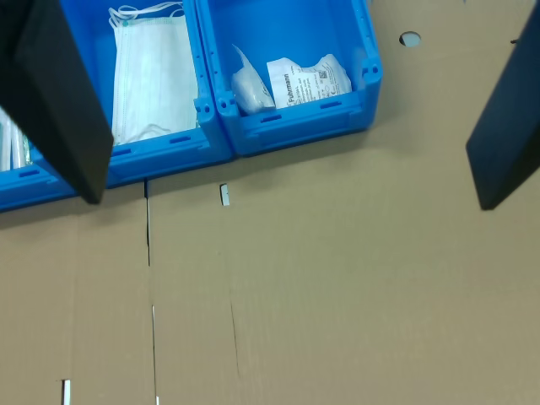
[request] Report the depth difference of point (496,275) with respect to point (62,152). (Unit: meters) Leave out the unit.
[reply] 0.359
[request] The end bin located at (364,94) is how far from the camera, in meters? Leave out the unit.
[reply] 0.474
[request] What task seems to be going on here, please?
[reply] Possibly picking or sorting medical supplies in bins.
[request] please estimate depth for point (248,296)
(Unit: meters) Leave out the unit.
[reply] 0.481
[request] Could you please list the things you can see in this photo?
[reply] I can see blue plastic bins holding white face masks and white packets, a brown cardboard surface, and two dark gripper fingers.
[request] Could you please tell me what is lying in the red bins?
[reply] The bins are actually blue, and they hold white masks and white packets, with some partly hidden items at the left edge.
